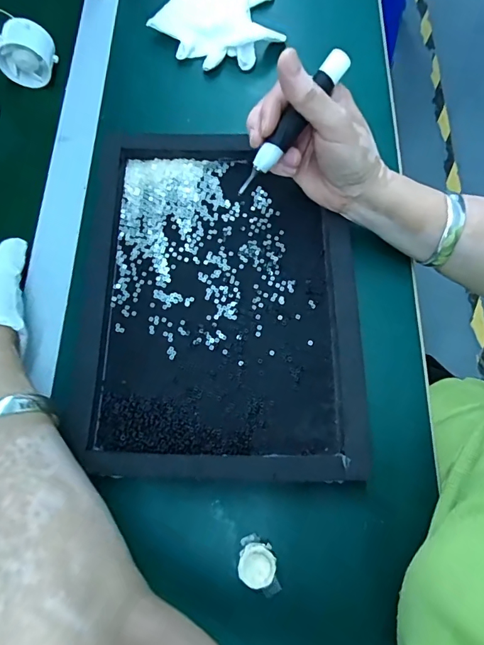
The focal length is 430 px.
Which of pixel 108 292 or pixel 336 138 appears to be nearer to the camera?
pixel 336 138

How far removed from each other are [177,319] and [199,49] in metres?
0.310

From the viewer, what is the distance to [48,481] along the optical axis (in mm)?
229

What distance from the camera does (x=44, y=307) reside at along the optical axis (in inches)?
14.89

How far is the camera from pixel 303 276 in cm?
36.3

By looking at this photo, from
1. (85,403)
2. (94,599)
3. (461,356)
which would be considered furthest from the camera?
(461,356)

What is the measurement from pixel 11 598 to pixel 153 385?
0.166m

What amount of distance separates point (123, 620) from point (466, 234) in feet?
1.077

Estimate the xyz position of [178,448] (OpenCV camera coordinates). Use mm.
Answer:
(-46, 91, 313)

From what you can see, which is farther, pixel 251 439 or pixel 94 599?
pixel 251 439

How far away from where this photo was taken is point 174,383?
0.333m

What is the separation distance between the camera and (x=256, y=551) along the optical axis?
11.51 inches

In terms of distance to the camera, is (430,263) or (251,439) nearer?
(251,439)

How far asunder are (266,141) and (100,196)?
0.560 ft

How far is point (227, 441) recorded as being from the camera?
0.316 metres

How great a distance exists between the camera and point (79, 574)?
20.1cm

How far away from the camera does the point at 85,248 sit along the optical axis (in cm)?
38.8

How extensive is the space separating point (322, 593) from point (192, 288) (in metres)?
0.243

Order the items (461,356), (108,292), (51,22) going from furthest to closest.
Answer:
(461,356) → (51,22) → (108,292)

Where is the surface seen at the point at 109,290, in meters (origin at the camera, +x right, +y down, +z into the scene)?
(-0.113, -0.027, 0.366)

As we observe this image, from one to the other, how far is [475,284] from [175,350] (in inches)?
9.96

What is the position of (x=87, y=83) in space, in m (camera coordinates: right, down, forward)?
(-0.166, -0.256, 0.463)

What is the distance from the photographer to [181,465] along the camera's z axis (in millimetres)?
310
